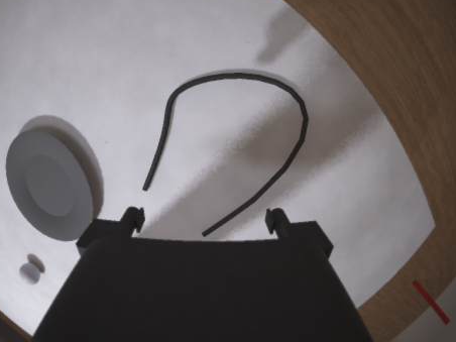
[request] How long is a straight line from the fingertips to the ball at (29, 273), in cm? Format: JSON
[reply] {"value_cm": 37.2}
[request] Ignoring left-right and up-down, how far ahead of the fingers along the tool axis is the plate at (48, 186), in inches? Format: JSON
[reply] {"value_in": 3.8}
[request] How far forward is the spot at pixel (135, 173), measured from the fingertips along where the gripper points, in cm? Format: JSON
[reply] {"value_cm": 10.1}
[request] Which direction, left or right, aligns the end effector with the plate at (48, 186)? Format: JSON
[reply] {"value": "left"}
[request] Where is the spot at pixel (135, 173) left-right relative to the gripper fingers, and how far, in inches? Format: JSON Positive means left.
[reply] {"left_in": 3.0}
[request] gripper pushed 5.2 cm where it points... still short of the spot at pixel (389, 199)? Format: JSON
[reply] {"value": true}
